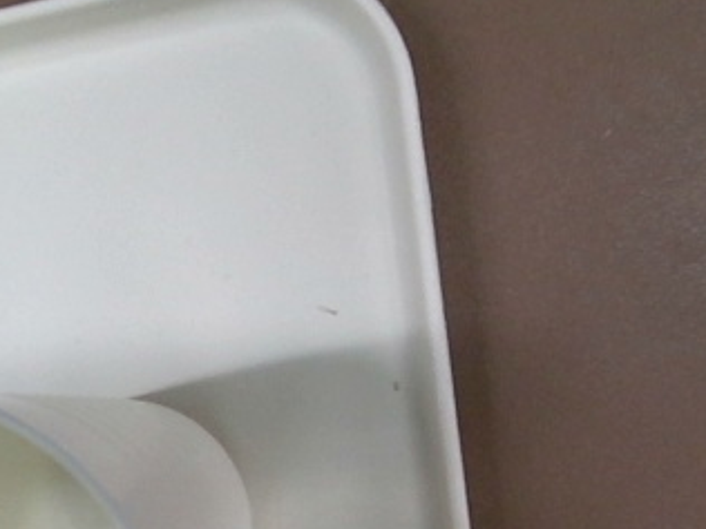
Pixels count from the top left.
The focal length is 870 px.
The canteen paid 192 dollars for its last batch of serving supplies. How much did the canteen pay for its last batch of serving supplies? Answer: 192 dollars
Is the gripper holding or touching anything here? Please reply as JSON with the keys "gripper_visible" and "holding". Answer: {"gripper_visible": false, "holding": null}
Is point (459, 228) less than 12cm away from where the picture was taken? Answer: no
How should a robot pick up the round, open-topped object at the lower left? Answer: Grip it gently and keep it upright.
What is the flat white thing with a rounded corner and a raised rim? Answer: It looks like a white tray.
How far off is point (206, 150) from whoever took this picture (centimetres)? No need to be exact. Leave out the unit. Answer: 20
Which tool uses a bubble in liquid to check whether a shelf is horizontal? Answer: A spirit level
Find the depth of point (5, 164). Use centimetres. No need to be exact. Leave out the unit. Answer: 21
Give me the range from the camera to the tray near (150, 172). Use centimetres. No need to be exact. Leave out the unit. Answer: 20
